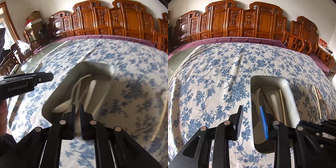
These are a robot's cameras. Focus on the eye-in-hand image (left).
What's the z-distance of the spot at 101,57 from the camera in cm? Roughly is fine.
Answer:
36 cm
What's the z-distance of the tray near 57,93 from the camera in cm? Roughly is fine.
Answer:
20 cm
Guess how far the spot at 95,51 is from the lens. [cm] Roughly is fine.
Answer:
42 cm
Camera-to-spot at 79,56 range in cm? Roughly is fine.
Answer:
41 cm
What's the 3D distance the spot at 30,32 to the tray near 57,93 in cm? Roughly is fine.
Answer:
201 cm
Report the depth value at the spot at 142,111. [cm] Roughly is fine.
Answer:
16 cm
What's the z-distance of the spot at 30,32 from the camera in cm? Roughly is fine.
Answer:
125 cm
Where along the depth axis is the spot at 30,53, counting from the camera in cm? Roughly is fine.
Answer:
140 cm
